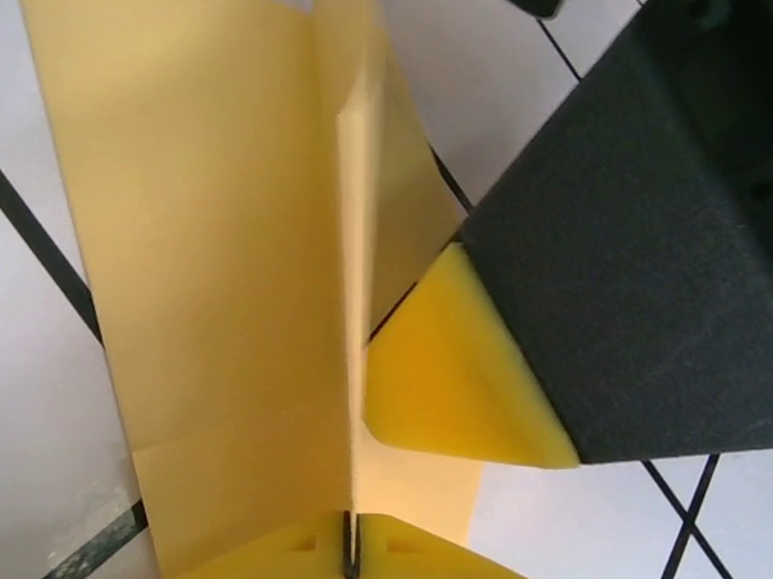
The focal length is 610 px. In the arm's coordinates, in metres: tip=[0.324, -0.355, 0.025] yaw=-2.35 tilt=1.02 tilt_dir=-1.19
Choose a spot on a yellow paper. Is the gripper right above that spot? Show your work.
Yellow paper: pixel (215, 127)
Going straight down, the gripper lands at: (303, 551)
Offset right in the picture ≈ -0.026 m
Offset up in the picture ≈ 0.083 m
Picture right, in the arm's axes = (cos(yaw), sin(yaw)) = (cos(-2.35), sin(-2.35)) = (-0.703, -0.711)
Picture up, in the arm's axes = (-sin(yaw), cos(yaw)) = (0.711, -0.703)
Move = offset right × picture right + offset up × picture up = -0.026 × (-0.703, -0.711) + 0.083 × (0.711, -0.703) = (0.077, -0.040) m
Goal = tip + move = (0.324, -0.355) + (0.077, -0.040) = (0.401, -0.395) m
Distance to move = √(0.077² + (-0.040)²) = 0.087 m
Lined up (within 0.02 m)? 0.087 ≥ 0.02, so no
